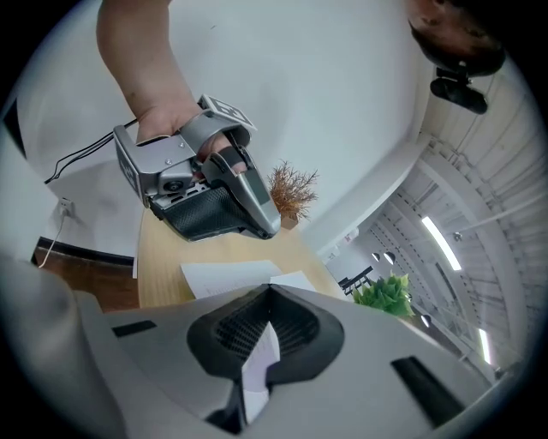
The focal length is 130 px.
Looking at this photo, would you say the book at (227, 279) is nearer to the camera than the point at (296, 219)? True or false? true
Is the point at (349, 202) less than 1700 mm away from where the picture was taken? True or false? true
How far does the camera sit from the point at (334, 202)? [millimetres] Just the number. 1290
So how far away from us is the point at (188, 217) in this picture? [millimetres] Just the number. 123
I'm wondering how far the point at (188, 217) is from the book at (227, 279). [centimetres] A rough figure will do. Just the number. 15
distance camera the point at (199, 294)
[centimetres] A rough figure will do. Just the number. 16
